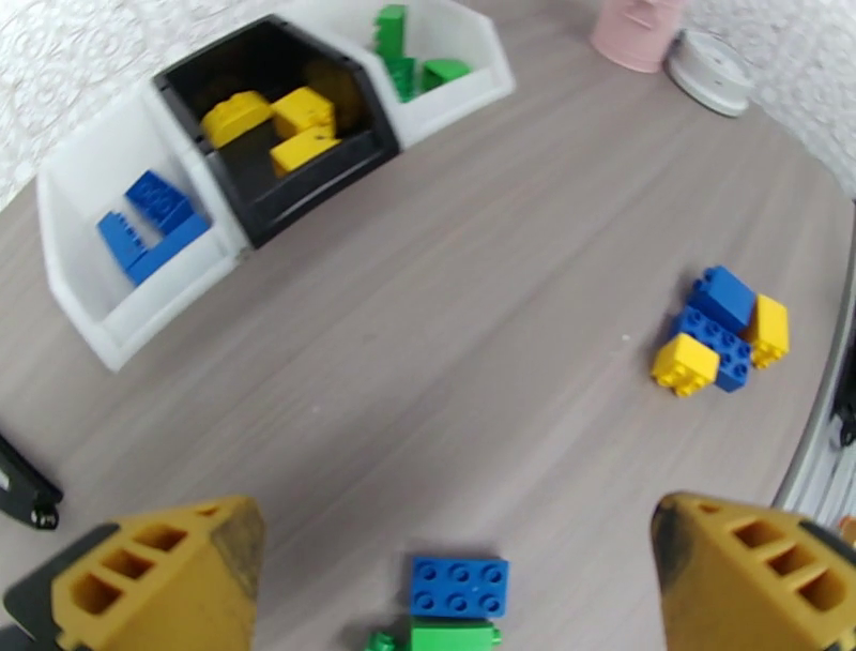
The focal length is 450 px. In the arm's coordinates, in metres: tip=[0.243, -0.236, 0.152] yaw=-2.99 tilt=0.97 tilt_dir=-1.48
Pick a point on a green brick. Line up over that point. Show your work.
Green brick: pixel (454, 637)
Where the gripper would land: (428, 530)
Error right in the picture ≈ 0.011 m
Error up in the picture ≈ -0.056 m
Picture right, in the arm's axes = (cos(yaw), sin(yaw)) = (cos(-2.99), sin(-2.99)) = (-0.989, -0.151)
Picture up, in the arm's axes = (-sin(yaw), cos(yaw)) = (0.151, -0.989)
Move = error right × picture right + error up × picture up = 0.011 × (-0.989, -0.151) + (-0.056) × (0.151, -0.989) = (-0.019, 0.054) m
Target = tip + move = (0.243, -0.236) + (-0.019, 0.054) = (0.224, -0.182) m
Length of the move = √((-0.019)² + 0.054²) = 0.057 m
Lined up to begin with (within 0.02 m)? 0.057 ≥ 0.02, so no
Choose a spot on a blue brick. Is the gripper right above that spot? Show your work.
Blue brick: pixel (460, 584)
Where the gripper would land: (428, 530)
Error right in the picture ≈ 0.015 m
Error up in the picture ≈ -0.029 m
Picture right, in the arm's axes = (cos(yaw), sin(yaw)) = (cos(-2.99), sin(-2.99)) = (-0.989, -0.151)
Picture up, in the arm's axes = (-sin(yaw), cos(yaw)) = (0.151, -0.989)
Move = error right × picture right + error up × picture up = 0.015 × (-0.989, -0.151) + (-0.029) × (0.151, -0.989) = (-0.019, 0.026) m
Target = tip + move = (0.243, -0.236) + (-0.019, 0.026) = (0.224, -0.210) m
Length of the move = √((-0.019)² + 0.026²) = 0.032 m
Lined up (within 0.02 m)? 0.032 ≥ 0.02, so no
